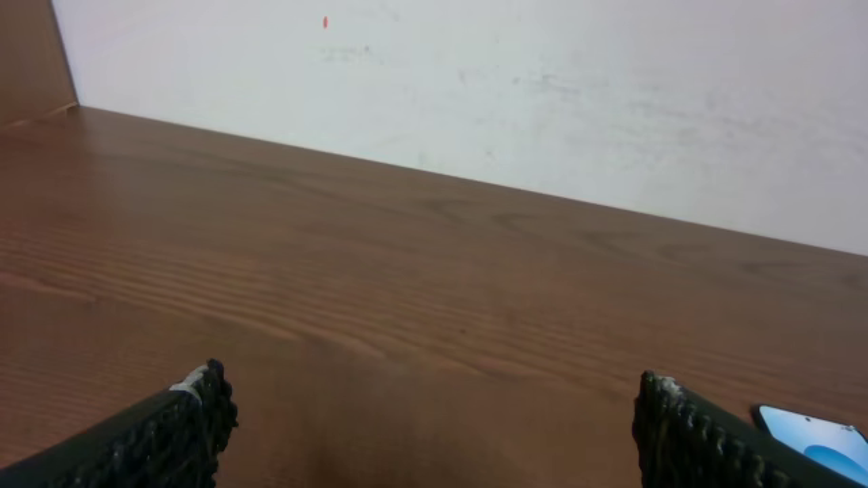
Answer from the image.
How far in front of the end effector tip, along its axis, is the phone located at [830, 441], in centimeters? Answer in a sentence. Along the gripper's pointing direction, the phone located at [830, 441] lies ahead of the fingertips by 14.5 centimeters.
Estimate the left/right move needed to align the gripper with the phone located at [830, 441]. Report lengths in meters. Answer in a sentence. Measured left/right from the fingertips, the phone located at [830, 441] sits 0.277 meters to the right.
